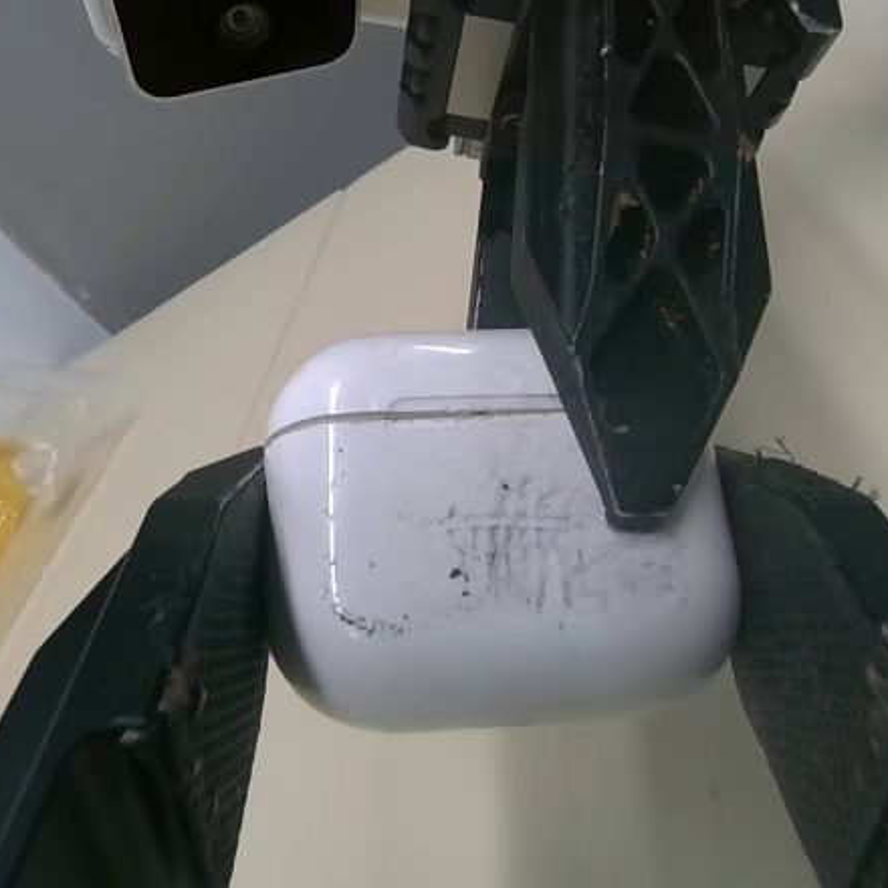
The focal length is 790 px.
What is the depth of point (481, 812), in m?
0.176
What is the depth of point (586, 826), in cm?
15.9
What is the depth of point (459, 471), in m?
0.082
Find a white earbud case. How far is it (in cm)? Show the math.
Pixel: (499, 523)
Edge pixels: (276, 536), (728, 520)
Size in the image = sqrt((728 - 276)^2 + (536 - 520)^2) = 452 px
Physical size: about 4.9 cm
Distance from the camera = focal length * physical size / size in the image = 790 * 4.9 / 452 = 8.6 cm
